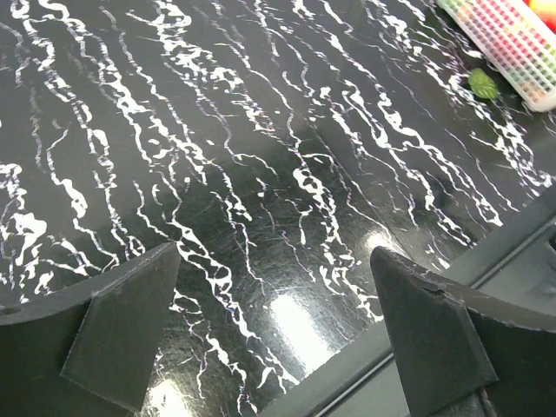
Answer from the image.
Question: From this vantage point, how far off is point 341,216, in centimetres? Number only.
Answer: 41.7

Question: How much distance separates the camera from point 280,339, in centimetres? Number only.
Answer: 35.6

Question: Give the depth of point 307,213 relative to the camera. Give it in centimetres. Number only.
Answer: 41.3

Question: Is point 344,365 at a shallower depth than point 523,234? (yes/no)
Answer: yes

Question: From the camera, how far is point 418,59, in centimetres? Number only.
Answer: 53.8

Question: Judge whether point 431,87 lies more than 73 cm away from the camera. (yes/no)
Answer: no

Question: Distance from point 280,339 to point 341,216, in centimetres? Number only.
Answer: 16.1

